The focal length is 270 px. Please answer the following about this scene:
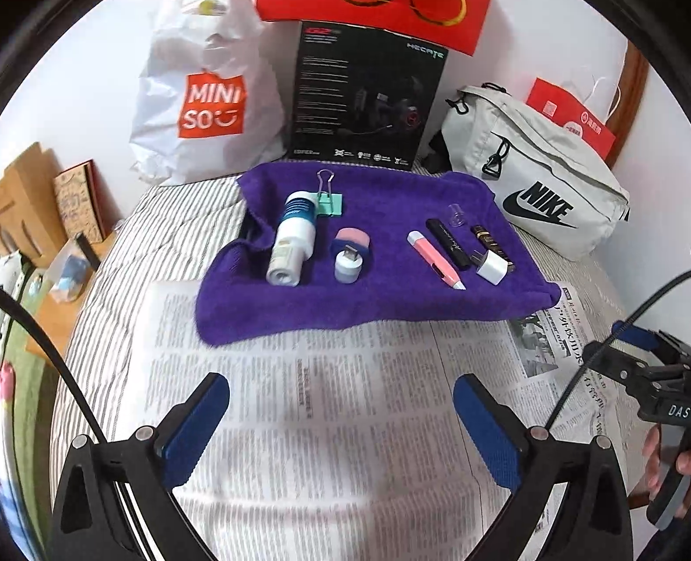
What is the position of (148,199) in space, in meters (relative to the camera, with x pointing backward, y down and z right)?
(-0.309, -0.127, -0.290)

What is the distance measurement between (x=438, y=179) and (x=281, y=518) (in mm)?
419

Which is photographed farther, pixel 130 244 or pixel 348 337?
pixel 130 244

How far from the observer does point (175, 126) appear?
0.25m

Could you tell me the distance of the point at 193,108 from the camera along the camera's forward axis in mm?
239

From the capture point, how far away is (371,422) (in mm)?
175

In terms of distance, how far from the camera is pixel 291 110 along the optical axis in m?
0.35

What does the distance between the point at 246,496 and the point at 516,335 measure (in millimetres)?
291

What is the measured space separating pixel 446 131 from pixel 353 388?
446 millimetres

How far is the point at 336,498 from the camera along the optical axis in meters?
0.13

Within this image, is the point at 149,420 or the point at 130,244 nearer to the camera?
the point at 149,420

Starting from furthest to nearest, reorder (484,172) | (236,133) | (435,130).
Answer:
(435,130), (484,172), (236,133)

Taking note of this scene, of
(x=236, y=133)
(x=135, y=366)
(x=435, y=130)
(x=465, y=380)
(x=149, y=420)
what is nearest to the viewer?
(x=465, y=380)

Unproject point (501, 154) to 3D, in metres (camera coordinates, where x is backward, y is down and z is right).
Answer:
(-0.325, -0.194, 0.234)

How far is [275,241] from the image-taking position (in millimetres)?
241

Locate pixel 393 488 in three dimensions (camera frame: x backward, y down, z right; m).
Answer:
(-0.141, 0.141, 0.034)

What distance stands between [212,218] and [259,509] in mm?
302

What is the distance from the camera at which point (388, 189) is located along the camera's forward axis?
13.84 inches

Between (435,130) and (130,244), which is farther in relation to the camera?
(435,130)

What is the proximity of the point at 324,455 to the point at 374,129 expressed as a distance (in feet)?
1.38

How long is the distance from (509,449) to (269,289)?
0.18m

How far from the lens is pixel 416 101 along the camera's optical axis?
333mm

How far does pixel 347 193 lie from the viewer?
342 mm
